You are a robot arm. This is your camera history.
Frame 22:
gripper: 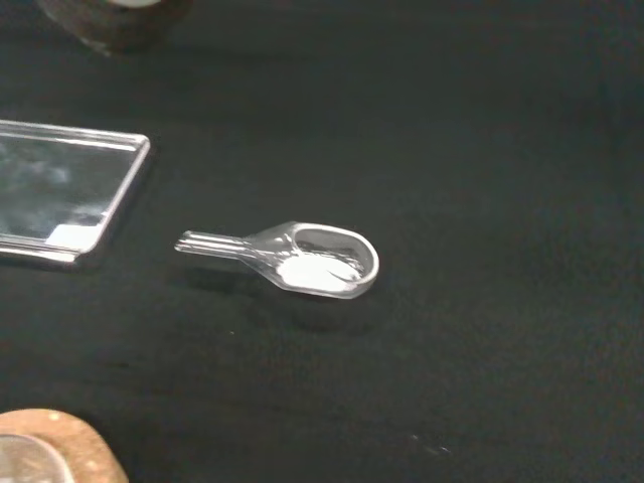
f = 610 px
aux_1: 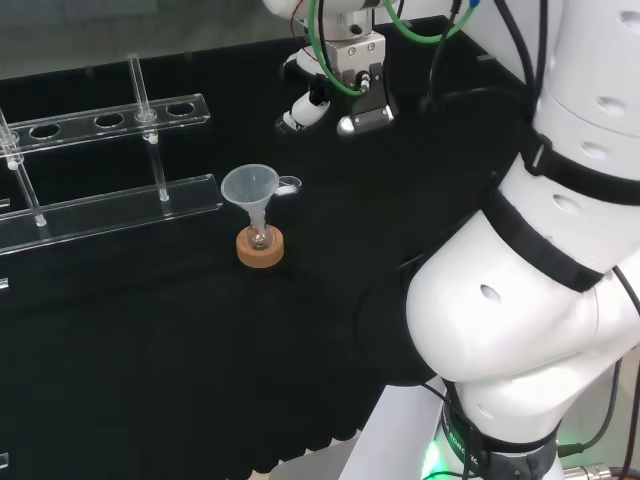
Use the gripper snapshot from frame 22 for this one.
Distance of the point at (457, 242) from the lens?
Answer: About 34.1 cm from the camera.
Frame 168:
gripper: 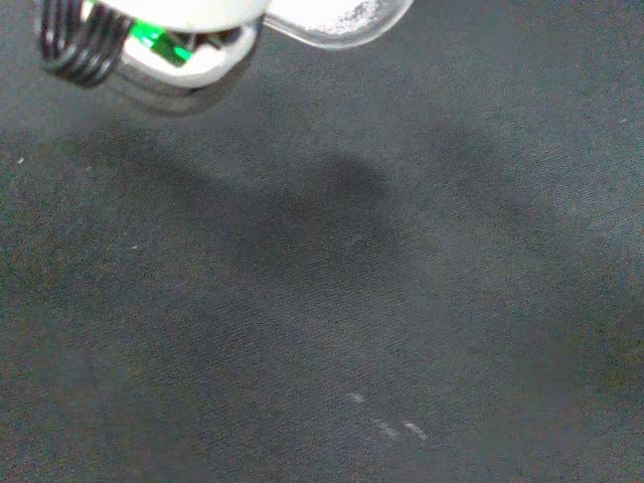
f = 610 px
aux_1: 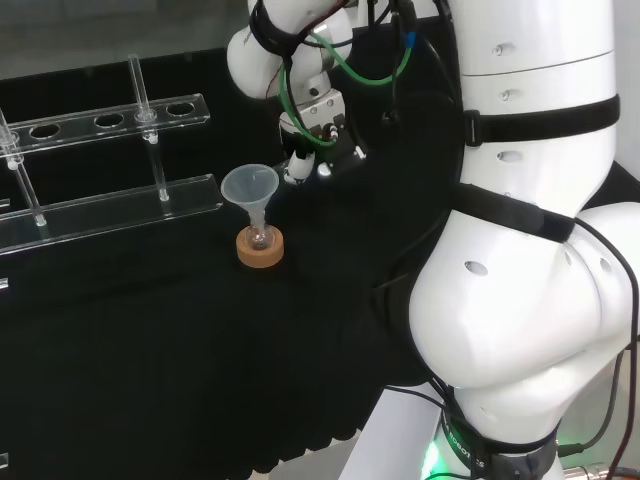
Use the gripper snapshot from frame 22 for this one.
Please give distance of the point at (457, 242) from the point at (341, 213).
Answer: ~6.8 cm
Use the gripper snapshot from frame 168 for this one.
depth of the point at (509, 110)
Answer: It's 19.8 cm away.
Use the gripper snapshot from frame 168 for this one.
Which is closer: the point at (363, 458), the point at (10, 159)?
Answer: The point at (363, 458) is nearer.
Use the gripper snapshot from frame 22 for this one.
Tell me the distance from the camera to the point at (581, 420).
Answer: 27.2 cm or so.
